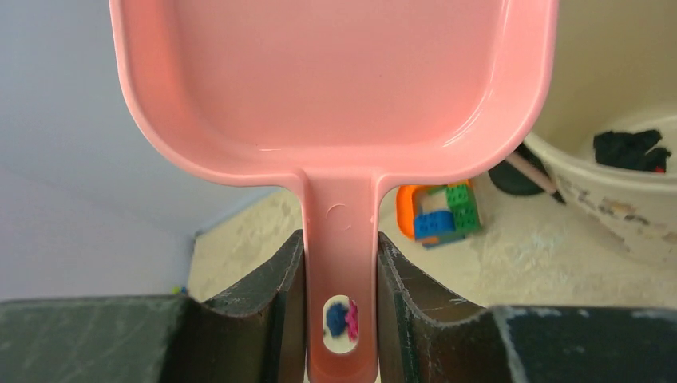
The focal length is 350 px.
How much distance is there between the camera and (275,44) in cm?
12.7

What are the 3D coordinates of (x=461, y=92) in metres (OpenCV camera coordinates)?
(0.045, -0.040, 0.132)

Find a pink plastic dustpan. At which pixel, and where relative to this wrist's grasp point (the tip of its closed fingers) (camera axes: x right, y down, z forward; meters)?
(334, 80), offset (-0.002, -0.070, -0.018)

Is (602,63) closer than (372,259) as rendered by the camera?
No

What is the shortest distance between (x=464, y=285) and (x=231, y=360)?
49.8 centimetres

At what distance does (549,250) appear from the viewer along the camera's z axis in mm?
446

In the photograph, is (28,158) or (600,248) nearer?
(600,248)

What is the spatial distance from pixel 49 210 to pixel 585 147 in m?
1.135

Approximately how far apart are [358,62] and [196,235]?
1.118 metres

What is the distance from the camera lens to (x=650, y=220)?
26.0cm

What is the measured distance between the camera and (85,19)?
0.578m

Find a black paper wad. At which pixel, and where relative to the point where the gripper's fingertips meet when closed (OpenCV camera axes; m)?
(631, 148), offset (0.364, -0.086, 0.285)

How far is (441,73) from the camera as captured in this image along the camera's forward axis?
131mm

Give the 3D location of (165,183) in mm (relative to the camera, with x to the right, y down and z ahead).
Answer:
(-475, -35, 913)

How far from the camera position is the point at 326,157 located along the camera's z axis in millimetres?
127

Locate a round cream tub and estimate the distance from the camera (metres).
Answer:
[614, 203], 0.263 metres

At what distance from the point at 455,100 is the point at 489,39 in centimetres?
2.5

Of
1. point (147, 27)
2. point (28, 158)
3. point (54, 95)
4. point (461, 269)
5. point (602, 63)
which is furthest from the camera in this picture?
point (28, 158)

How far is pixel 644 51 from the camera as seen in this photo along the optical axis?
0.354m

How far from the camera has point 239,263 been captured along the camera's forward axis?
34.30 inches
